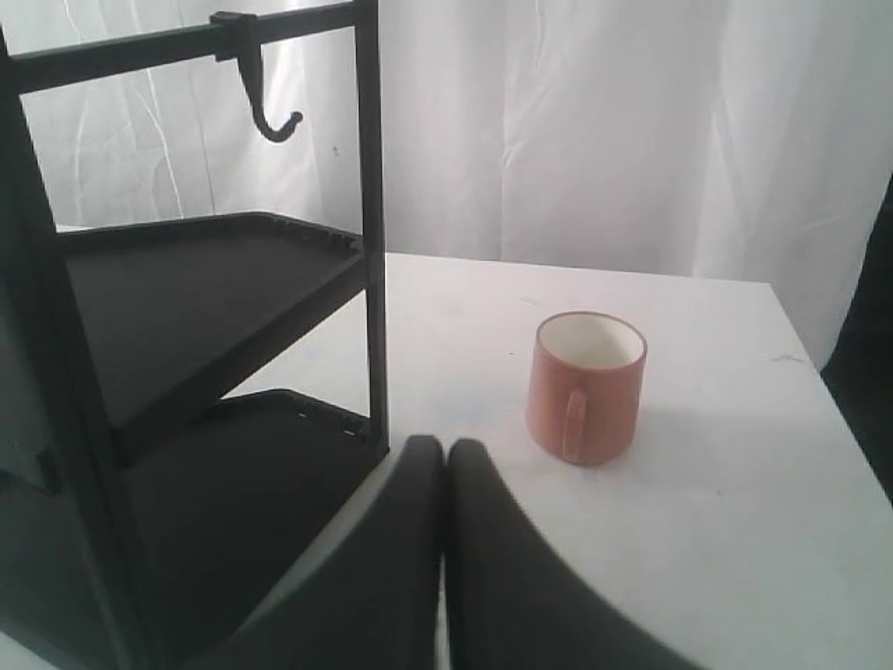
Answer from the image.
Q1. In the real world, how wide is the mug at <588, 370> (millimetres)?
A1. 79 millimetres.

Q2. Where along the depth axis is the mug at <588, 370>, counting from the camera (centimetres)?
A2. 47.6 centimetres.

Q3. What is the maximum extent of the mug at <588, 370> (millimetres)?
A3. 118 millimetres.

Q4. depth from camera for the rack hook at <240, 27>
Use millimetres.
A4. 289 millimetres.

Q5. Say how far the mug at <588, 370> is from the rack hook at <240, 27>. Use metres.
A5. 0.308 metres.

